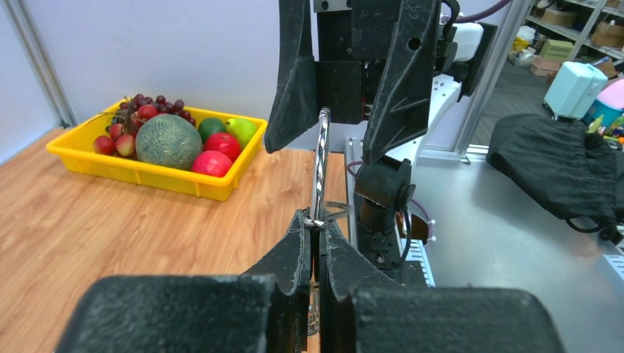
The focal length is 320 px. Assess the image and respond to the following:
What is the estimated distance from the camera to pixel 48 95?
2.500ft

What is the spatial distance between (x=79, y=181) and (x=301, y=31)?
2.019 ft

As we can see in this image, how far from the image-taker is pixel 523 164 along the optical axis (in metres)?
0.667

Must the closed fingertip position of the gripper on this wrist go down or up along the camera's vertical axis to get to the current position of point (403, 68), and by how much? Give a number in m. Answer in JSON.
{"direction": "up", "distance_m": 0.085}

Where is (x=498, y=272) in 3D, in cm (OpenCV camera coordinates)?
(30.3, 15.6, 53.0)

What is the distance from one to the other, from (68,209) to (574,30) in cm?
536.5

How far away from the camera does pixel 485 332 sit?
3.0cm

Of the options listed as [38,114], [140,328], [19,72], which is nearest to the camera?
[140,328]

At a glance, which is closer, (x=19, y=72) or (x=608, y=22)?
(x=19, y=72)

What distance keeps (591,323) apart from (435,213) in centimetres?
28.1

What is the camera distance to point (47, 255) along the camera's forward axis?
48.2 cm

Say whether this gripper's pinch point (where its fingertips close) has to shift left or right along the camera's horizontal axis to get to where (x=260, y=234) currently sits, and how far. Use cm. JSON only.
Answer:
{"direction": "left", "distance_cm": 9.9}

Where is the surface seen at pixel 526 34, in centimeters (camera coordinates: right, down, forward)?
(280.6, -195.3, 422.8)

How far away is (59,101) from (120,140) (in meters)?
0.327

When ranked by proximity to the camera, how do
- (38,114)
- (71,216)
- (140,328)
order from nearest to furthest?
1. (140,328)
2. (71,216)
3. (38,114)

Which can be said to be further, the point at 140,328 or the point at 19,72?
the point at 19,72

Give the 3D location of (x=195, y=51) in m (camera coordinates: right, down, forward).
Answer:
(-0.277, -0.290, 0.715)

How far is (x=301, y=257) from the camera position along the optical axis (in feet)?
0.299

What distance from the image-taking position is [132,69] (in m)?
0.743

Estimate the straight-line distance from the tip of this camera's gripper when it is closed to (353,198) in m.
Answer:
0.501

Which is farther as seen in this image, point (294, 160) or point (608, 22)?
point (608, 22)

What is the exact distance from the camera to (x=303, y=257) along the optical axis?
0.302 ft

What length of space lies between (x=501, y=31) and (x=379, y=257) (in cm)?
51.9

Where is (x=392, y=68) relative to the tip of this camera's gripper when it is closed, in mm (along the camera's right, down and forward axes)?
(47, -85, 44)

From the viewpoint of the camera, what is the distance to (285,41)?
230 mm

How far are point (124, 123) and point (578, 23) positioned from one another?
5.452m

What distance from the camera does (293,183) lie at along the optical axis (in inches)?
26.56
